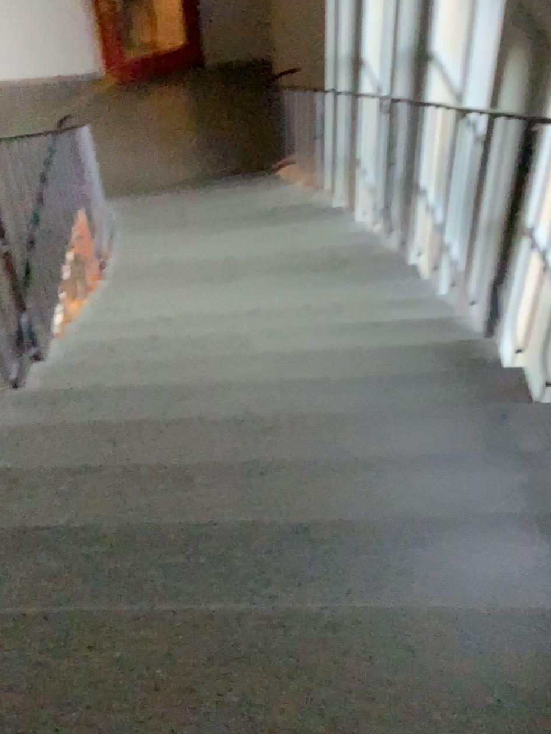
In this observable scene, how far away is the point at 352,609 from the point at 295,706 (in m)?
0.21

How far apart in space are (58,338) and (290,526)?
1.96 meters

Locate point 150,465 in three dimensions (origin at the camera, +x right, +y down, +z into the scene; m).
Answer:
(-0.31, 0.24, 2.33)

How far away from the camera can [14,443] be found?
8.19 ft

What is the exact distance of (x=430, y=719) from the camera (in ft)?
4.73

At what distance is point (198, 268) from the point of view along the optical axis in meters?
4.82

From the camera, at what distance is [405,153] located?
15.0 feet

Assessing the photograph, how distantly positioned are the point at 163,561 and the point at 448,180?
278cm

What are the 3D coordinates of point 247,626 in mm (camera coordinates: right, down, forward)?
(-47, 435, 1564)

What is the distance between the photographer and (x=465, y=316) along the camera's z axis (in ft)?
11.9

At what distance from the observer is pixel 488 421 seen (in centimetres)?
254

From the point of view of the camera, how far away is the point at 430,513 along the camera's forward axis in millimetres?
2017

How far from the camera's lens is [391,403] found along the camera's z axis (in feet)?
8.98

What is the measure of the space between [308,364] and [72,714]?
1.84 metres

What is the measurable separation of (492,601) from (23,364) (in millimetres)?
2042

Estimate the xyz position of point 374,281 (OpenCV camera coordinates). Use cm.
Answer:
(47, -41, 442)

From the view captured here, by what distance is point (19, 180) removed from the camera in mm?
3337
